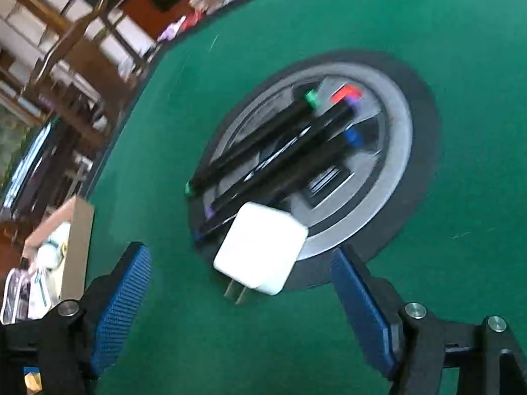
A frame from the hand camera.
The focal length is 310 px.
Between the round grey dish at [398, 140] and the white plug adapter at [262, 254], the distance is 0.115 metres.
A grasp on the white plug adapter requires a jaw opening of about 0.045 metres.
